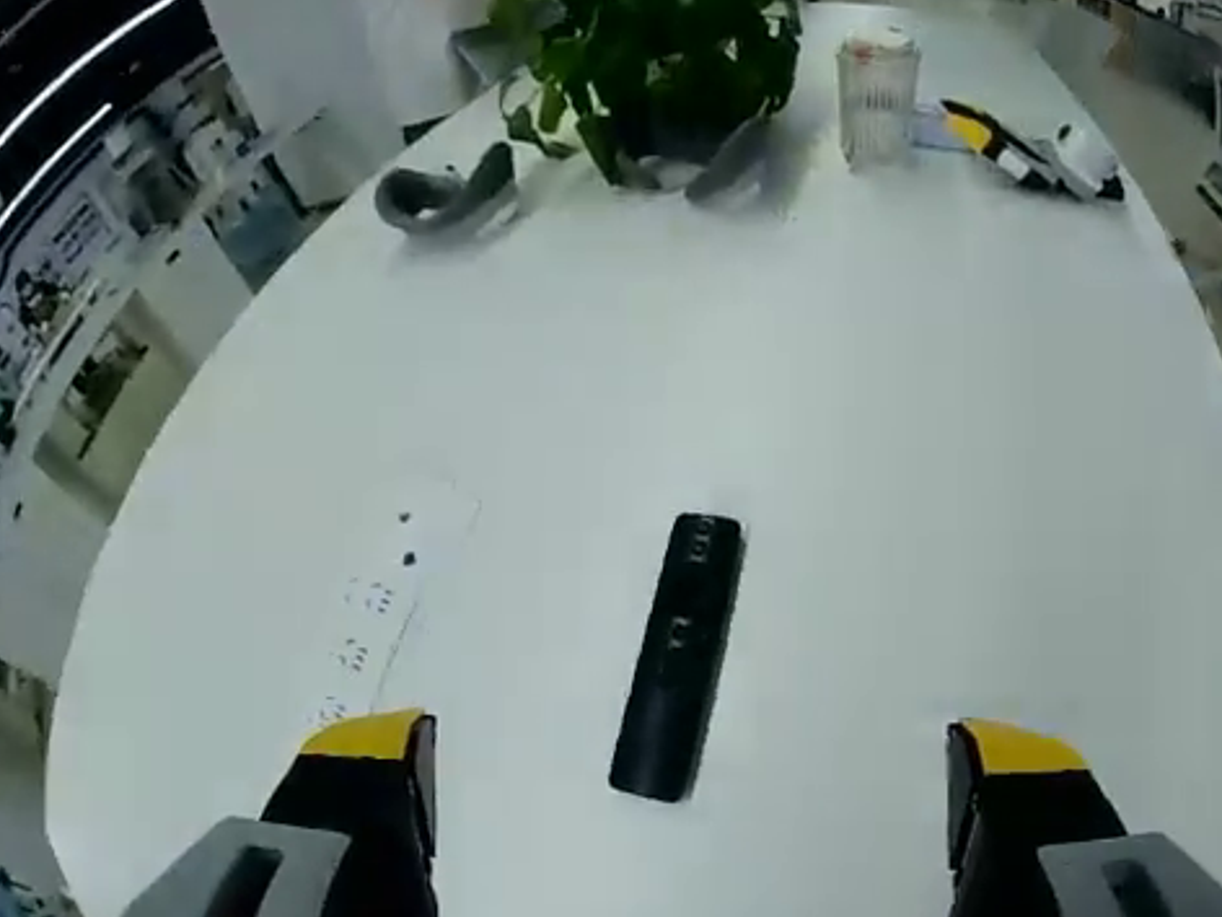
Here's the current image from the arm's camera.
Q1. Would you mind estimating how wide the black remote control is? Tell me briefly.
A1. Width-wise, the black remote control comes in at 1.6 in.

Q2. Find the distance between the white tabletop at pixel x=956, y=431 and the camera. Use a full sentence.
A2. The white tabletop has a depth from the camera of 12.4 in.

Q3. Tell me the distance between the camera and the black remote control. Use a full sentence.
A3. Looking through the camera, the black remote control is about 10.2 in away.

